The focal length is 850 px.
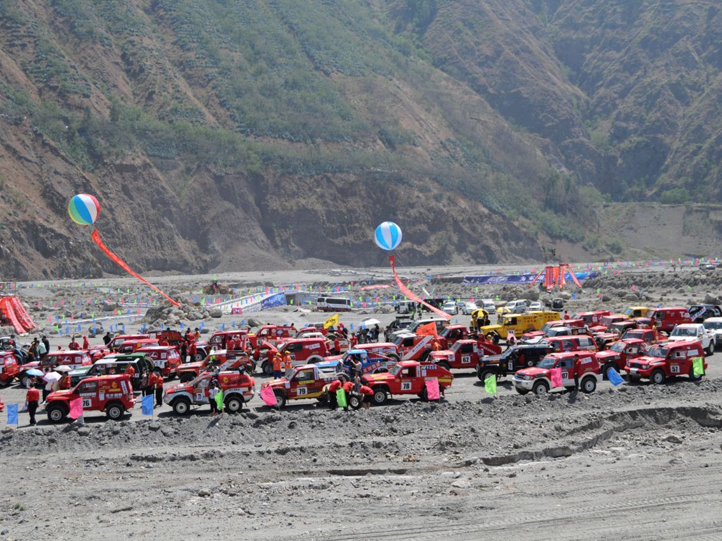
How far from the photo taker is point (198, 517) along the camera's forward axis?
14706mm

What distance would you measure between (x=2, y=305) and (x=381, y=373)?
1223 inches

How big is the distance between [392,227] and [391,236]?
3.39 ft

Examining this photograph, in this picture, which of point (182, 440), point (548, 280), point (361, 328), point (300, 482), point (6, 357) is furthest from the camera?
point (548, 280)

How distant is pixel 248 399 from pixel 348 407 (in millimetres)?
2717

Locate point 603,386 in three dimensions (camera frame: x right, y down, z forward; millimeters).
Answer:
(7197, 3444, 25267)

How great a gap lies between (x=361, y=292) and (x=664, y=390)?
2063 inches

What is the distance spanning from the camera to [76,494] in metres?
16.2

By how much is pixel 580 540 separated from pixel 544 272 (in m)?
63.8

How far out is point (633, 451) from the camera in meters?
18.6

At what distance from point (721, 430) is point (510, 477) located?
6852mm

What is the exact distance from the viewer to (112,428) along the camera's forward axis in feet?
66.7

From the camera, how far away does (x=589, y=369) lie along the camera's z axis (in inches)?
955

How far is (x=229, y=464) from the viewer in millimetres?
18019

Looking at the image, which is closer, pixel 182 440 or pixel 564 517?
pixel 564 517

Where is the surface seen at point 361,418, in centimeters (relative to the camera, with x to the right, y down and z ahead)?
(1, 367, 2100)

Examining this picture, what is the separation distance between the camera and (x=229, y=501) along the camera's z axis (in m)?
15.5

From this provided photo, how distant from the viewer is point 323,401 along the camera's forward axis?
23.4m

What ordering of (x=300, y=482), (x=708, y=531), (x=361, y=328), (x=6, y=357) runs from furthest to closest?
(x=361, y=328)
(x=6, y=357)
(x=300, y=482)
(x=708, y=531)

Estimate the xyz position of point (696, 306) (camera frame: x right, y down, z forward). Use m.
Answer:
(15.13, 1.64, 38.41)

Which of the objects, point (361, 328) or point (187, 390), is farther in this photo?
point (361, 328)

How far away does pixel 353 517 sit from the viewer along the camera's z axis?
1454 cm

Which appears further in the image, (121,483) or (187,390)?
(187,390)
